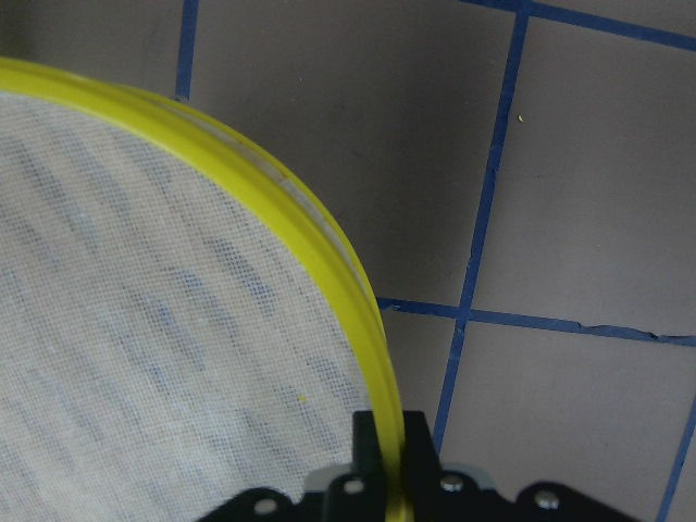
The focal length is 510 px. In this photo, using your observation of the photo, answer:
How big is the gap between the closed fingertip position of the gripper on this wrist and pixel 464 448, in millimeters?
317

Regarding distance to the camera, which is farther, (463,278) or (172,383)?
(463,278)

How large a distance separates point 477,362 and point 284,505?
0.346 meters

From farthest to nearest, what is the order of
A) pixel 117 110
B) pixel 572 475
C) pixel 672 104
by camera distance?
pixel 572 475, pixel 672 104, pixel 117 110

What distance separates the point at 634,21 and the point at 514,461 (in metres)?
0.376

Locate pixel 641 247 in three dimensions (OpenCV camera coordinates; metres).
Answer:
(0.244, -0.013, 0.421)

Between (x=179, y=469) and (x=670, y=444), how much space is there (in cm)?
46.9

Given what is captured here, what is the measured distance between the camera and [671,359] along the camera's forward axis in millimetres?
447

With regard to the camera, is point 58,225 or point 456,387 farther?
point 456,387

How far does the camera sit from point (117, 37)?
0.348 metres

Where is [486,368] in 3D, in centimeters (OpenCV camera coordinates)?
(11.7, 9.0, 43.0)

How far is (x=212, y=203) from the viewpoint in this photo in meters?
0.152

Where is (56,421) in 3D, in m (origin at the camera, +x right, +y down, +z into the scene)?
(-0.105, 0.057, 0.180)

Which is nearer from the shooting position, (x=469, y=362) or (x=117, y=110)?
(x=117, y=110)

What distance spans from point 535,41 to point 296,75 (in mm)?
180

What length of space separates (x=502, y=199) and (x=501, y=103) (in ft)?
0.239

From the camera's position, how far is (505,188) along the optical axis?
0.398 metres

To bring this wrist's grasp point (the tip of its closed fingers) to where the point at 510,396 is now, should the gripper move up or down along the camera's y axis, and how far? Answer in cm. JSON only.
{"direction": "down", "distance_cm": 5.8}

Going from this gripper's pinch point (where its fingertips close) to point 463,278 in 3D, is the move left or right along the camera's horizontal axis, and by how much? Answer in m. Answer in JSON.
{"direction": "right", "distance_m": 0.081}

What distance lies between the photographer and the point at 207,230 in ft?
0.508

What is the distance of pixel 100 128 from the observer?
0.148 meters

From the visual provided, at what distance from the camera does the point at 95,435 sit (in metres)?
0.181

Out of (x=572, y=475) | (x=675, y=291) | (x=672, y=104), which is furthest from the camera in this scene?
(x=572, y=475)

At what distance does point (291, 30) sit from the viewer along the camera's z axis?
358mm

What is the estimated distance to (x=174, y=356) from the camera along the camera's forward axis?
171 millimetres

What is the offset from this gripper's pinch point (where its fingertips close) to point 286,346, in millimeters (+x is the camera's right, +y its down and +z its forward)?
(-32, -31, 1)
